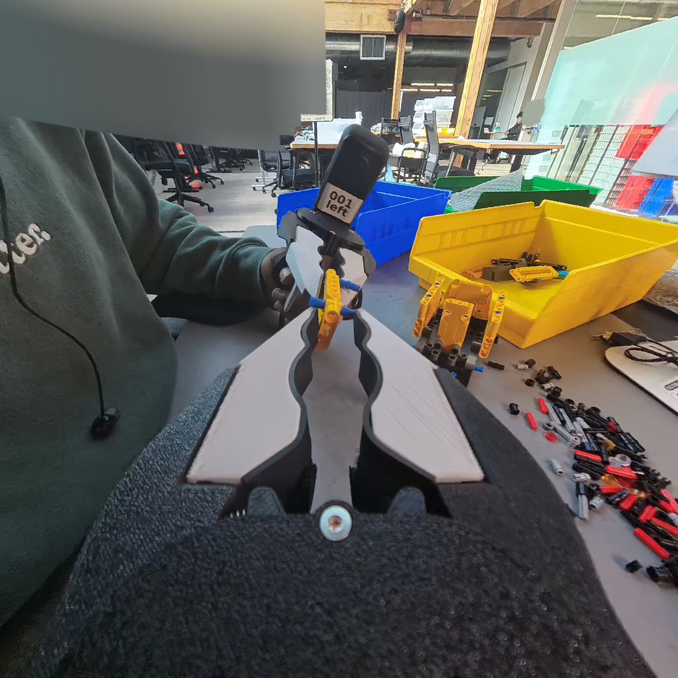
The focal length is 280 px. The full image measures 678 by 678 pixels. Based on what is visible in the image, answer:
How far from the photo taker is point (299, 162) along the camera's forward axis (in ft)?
11.409

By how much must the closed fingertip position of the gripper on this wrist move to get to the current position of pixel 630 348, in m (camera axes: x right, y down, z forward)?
(0.323, 0.024, 0.163)

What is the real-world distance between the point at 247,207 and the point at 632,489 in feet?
14.045

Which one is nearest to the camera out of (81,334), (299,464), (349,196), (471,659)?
(471,659)

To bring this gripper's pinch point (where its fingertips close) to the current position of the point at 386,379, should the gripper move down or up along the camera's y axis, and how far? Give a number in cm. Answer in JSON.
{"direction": "down", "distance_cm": 2.7}

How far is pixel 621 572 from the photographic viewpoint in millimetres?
164

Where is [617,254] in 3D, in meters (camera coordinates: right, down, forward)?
(0.423, -0.128, 0.432)

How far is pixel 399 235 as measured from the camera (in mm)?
525

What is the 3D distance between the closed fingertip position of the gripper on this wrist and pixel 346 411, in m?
0.132

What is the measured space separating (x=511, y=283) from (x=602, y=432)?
0.934 feet

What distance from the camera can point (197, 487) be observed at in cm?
6.1

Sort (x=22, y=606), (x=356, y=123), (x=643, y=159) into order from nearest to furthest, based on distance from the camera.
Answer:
(x=22, y=606)
(x=356, y=123)
(x=643, y=159)

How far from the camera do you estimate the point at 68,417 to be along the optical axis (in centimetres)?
18.1

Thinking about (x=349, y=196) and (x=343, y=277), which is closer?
(x=343, y=277)

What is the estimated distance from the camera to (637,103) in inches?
136.11

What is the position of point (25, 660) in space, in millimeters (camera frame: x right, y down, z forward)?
(-146, 150, 133)

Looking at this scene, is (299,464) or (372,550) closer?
(372,550)

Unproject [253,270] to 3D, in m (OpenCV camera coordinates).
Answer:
(-0.102, -0.082, 0.338)

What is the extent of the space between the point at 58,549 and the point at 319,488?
148 millimetres

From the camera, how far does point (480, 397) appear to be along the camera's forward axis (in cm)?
27.2

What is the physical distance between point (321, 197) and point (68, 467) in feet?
0.936

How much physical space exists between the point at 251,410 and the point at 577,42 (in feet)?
22.635

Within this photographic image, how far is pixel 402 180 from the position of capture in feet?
8.220

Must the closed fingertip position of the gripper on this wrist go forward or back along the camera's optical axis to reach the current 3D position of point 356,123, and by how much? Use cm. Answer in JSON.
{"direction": "forward", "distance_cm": 8.8}

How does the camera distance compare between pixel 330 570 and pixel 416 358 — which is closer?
pixel 330 570

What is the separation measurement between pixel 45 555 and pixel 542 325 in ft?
1.388

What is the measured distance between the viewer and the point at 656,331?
36.1 centimetres
